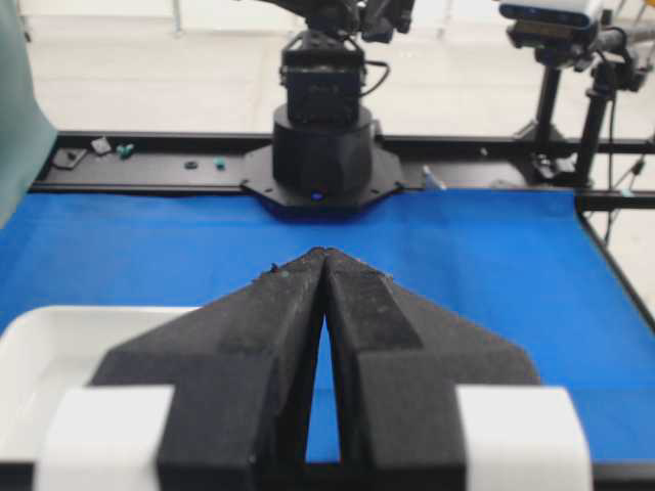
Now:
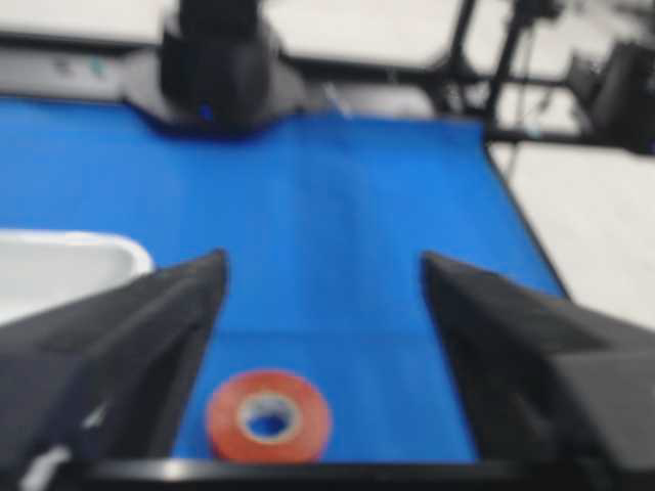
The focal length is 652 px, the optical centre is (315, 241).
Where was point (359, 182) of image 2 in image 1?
[460, 251]
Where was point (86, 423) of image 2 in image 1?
on the gripper
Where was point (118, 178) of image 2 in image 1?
[244, 256]
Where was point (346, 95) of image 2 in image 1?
[441, 171]
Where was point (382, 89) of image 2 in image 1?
[475, 164]
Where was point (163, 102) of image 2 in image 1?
[278, 188]
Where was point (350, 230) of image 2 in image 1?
[454, 295]
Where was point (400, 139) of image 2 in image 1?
[496, 210]
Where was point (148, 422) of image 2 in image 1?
on the gripper
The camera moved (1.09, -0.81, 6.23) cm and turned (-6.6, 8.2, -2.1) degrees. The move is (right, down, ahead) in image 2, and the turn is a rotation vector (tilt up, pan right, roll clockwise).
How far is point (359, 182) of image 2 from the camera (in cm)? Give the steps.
Match in image 1: (460, 251)
Lens distortion: small
With the camera's turn undone = (460, 251) rotated by (6.6, -8.2, 2.1) degrees = (366, 180)
Shift in x = 366 - 359 = 7 px, too small to triangulate
Estimated depth: about 64.8 cm
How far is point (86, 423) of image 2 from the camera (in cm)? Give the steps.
Match in image 1: it moves with the camera, so can't triangulate
Estimated depth: about 9.1 cm
